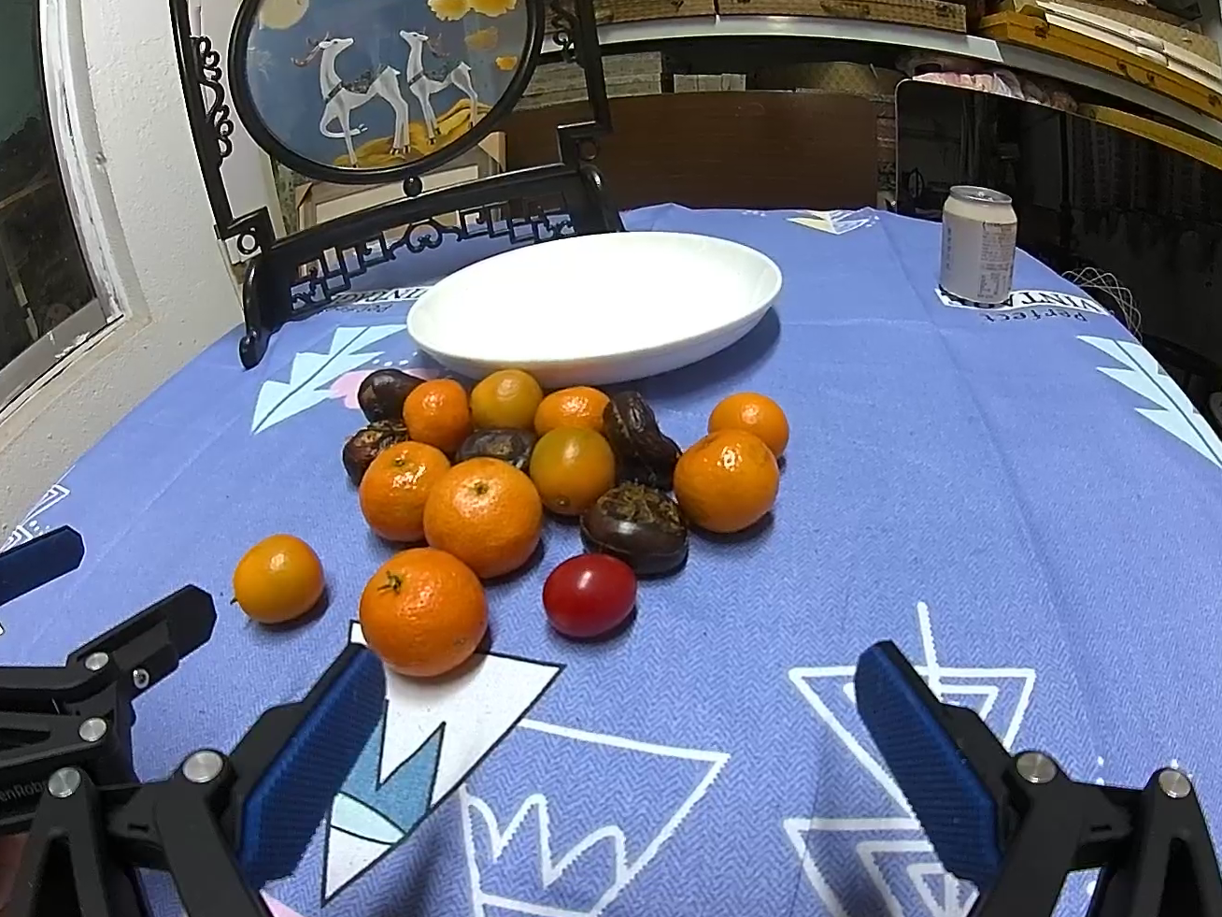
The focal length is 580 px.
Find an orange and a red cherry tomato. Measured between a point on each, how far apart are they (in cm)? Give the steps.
Orange: at (480, 506), depth ≈ 20.2 cm
Red cherry tomato: at (589, 594), depth ≈ 18.3 cm
Gap across the image ≈ 4.9 cm
Depth gap = 20.2 - 18.3 = 1.9 cm
Total distance = √(gap across the image² + depth gap²) = √(4.9² + 1.9²) = 5.3 cm
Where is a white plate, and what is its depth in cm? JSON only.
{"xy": [595, 308], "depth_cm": 40.9}
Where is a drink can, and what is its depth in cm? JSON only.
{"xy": [979, 227], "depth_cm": 34.2}
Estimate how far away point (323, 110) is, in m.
0.405
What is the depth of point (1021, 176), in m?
0.792
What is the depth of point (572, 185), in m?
0.522
